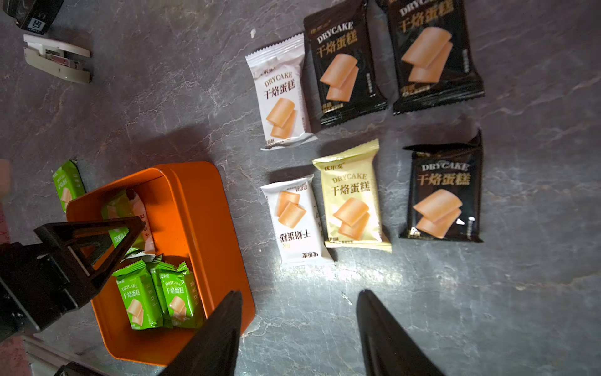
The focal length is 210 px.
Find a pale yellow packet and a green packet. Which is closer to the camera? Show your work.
Pale yellow packet: at (349, 187), depth ≈ 17.4 cm
Green packet: at (134, 281), depth ≈ 26.7 cm
Depths: 17.4 < 26.7
Answer: pale yellow packet
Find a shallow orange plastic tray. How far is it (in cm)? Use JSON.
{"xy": [180, 190], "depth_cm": 19.0}
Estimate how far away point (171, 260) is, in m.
0.278
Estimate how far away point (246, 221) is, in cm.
23.3
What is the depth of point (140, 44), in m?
0.255
